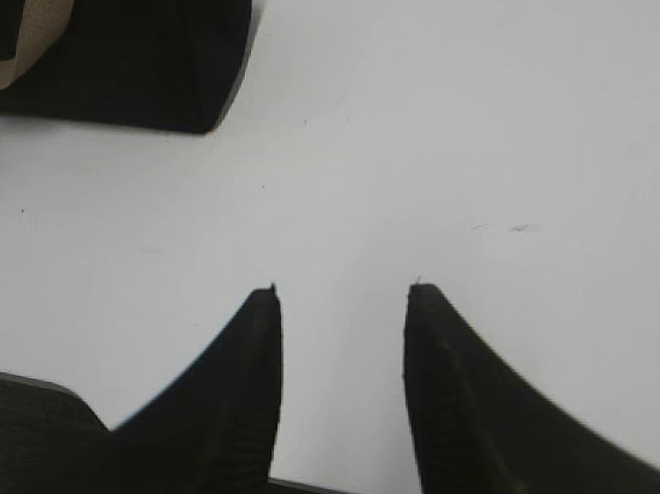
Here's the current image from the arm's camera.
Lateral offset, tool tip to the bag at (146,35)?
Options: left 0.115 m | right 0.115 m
left 0.115 m
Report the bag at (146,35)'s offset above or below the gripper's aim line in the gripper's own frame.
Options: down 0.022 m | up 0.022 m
up 0.022 m
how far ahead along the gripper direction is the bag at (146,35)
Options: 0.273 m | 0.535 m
0.273 m
